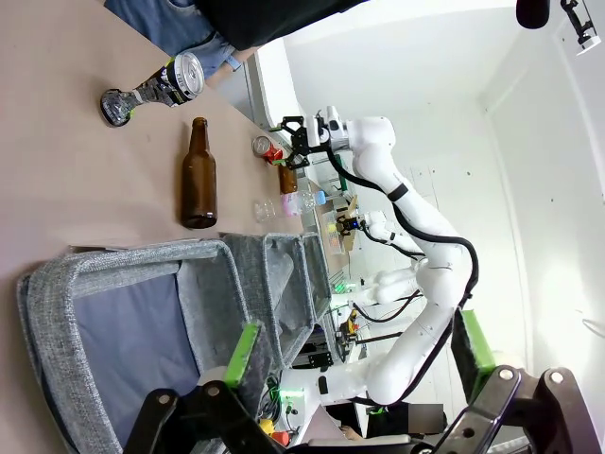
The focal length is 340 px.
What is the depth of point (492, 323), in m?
3.036
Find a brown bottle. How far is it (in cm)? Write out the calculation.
Position in the image: (198, 210)
Endpoints: (182, 173), (215, 173)
Size in the image = 215 - 182 = 33 px
Actual size ≈ 5.1 cm
Depth = focal length × actual size / size in the image = 340 × 5.1 / 33 = 52.5 cm
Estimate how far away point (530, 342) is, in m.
2.848
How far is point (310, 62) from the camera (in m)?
2.432
